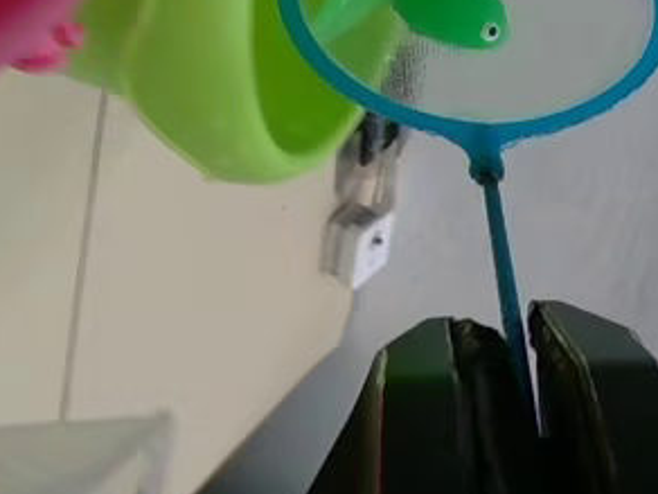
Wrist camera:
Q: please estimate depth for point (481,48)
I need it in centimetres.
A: approx. 16.9 centimetres
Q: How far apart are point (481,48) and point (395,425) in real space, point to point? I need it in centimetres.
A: approx. 11.6 centimetres
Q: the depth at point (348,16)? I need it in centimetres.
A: approx. 17.4 centimetres
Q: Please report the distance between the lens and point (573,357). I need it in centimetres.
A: approx. 7.2 centimetres
